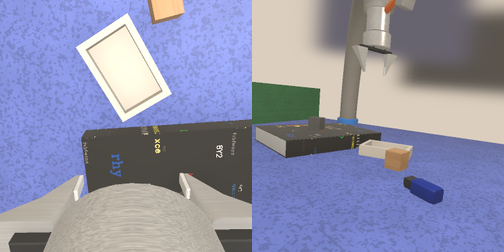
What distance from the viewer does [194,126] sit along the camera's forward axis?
0.962 ft

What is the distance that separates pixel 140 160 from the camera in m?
0.287

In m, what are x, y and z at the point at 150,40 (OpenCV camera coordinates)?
(0.030, -0.104, 0.278)

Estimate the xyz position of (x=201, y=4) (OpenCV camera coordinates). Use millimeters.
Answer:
(87, -141, 266)

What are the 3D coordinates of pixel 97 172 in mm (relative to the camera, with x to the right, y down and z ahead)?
(-36, 60, 293)

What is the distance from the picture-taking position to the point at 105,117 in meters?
0.306

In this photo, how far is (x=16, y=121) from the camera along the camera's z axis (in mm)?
310

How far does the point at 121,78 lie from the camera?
289 millimetres

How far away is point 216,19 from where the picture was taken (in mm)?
271

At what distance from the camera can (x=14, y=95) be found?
30.0 cm

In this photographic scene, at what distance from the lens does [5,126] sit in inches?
12.27

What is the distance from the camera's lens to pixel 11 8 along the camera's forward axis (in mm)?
271
